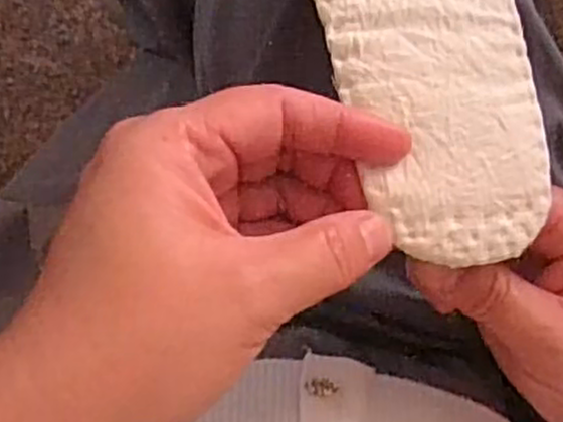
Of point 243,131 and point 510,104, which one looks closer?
point 243,131

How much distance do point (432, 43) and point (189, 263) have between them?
108mm

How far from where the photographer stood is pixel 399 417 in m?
0.273

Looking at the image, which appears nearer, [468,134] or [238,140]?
[238,140]

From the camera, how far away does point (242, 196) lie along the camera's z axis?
0.233 m

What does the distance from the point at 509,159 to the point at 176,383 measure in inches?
4.72

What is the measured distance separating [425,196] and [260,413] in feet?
0.338

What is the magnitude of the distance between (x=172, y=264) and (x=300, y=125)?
0.056m

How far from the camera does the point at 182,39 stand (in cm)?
36.7

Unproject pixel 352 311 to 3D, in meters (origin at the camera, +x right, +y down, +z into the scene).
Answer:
(0.029, 0.041, 0.312)

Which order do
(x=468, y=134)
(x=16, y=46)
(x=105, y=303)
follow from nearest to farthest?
(x=105, y=303)
(x=468, y=134)
(x=16, y=46)

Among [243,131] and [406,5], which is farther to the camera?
[406,5]

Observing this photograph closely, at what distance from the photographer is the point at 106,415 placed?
17.5 centimetres

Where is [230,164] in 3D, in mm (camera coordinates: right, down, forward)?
(-13, -13, 205)

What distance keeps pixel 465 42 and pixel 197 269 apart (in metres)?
0.117

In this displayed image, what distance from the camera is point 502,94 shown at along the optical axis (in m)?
0.234

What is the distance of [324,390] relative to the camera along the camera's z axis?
0.277 metres

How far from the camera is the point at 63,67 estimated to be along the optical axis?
92.9cm

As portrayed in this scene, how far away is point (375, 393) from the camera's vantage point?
28.0 centimetres

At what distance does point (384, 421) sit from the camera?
0.890 ft

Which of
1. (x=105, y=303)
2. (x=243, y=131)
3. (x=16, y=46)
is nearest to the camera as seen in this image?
(x=105, y=303)

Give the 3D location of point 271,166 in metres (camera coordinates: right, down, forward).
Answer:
(-0.003, -0.014, 0.231)
